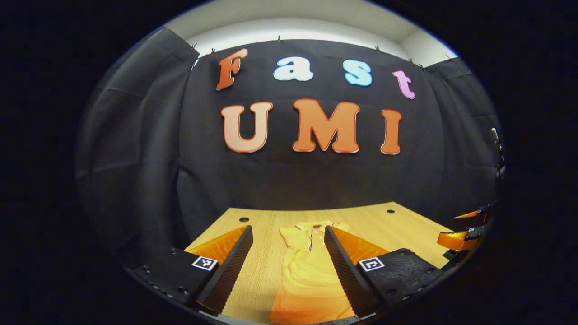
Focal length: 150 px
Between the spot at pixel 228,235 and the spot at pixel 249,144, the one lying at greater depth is the spot at pixel 249,144.
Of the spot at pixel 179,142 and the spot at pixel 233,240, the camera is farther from the spot at pixel 179,142.
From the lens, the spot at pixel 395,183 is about 65.0 cm away.
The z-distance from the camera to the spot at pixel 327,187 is 65.9 cm.
